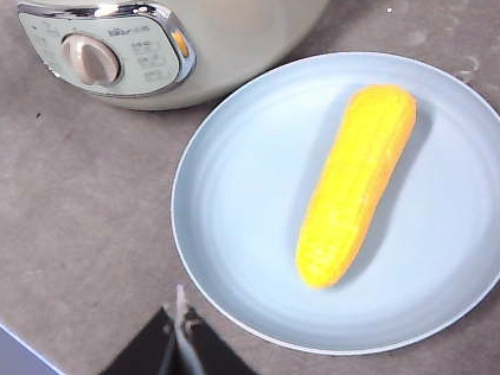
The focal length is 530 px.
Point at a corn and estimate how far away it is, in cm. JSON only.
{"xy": [379, 115], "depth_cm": 31.3}
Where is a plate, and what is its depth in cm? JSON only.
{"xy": [443, 235], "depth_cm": 30.6}
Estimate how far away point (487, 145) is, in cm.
31.4
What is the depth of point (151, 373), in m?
0.094
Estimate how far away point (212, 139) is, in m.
0.370
